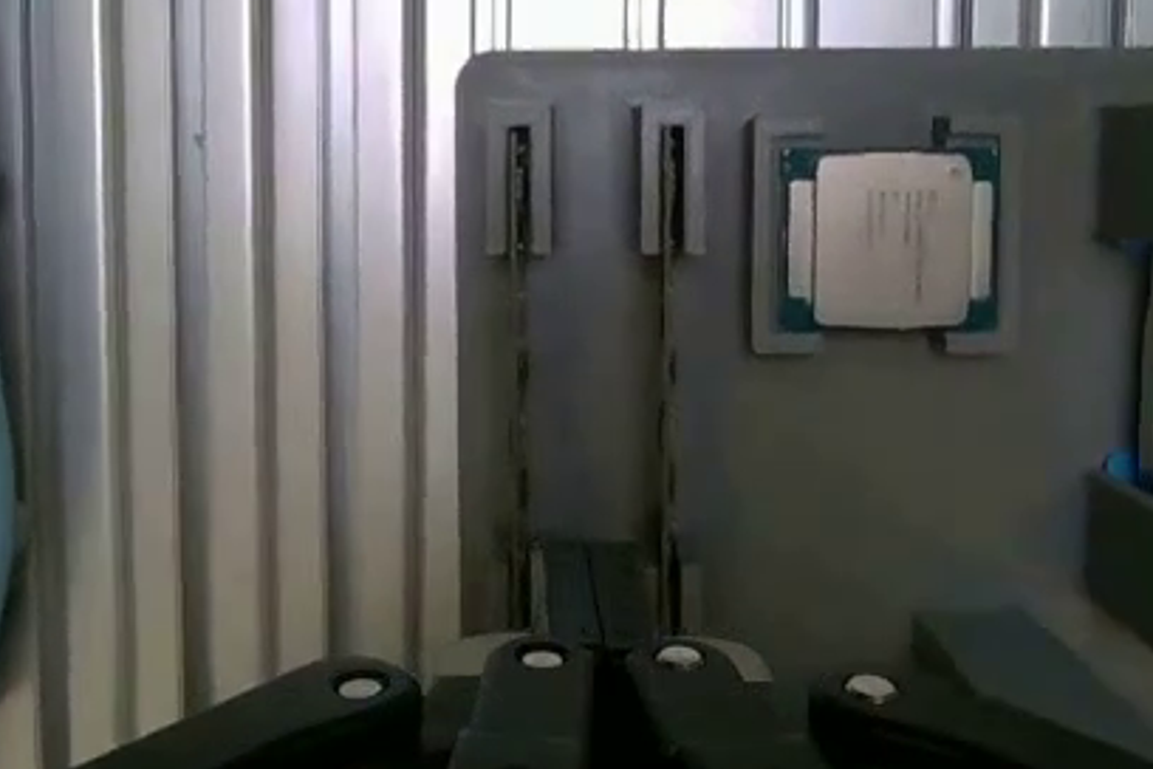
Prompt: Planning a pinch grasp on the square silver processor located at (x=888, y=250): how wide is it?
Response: 49 mm.

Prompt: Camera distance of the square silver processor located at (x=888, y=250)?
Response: 268 mm.

